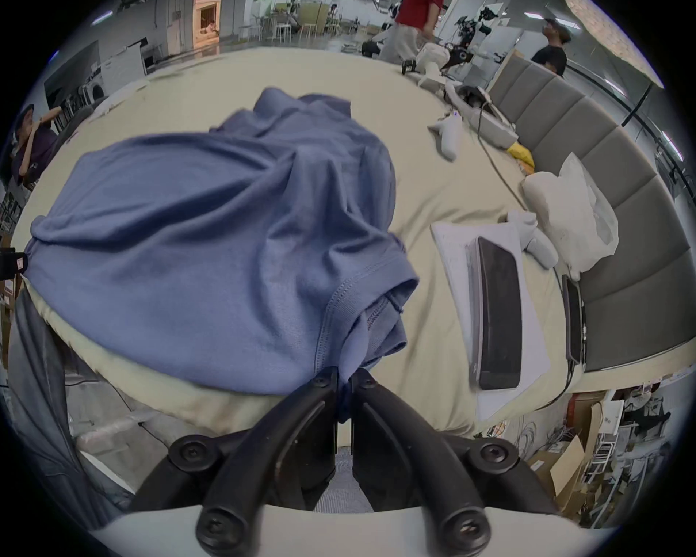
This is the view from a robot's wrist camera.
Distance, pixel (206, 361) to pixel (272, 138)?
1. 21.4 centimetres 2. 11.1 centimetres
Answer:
1
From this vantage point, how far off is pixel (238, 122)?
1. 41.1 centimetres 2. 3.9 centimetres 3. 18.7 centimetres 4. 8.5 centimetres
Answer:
3
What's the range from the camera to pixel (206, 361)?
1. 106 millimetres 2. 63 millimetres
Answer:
1
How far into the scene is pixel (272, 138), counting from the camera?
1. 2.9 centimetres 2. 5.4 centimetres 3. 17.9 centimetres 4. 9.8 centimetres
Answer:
3
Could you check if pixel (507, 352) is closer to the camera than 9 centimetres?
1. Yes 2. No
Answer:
2
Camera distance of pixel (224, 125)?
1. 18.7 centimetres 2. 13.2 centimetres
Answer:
1
